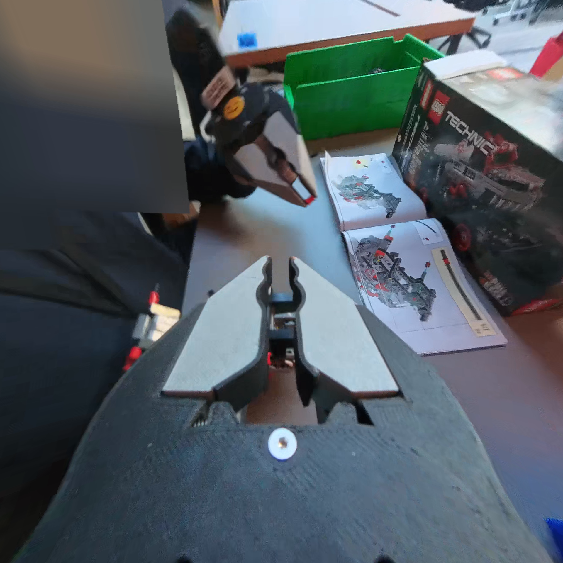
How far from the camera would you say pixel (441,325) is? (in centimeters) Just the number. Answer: 26.3
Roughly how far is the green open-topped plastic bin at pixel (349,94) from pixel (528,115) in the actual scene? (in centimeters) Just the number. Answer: 32.0
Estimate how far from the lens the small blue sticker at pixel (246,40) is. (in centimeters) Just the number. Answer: 70.7
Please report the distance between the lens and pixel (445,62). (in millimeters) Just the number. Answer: 316
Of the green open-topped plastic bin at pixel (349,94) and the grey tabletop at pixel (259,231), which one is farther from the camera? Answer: green open-topped plastic bin
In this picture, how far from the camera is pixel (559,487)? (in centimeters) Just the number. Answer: 18.1
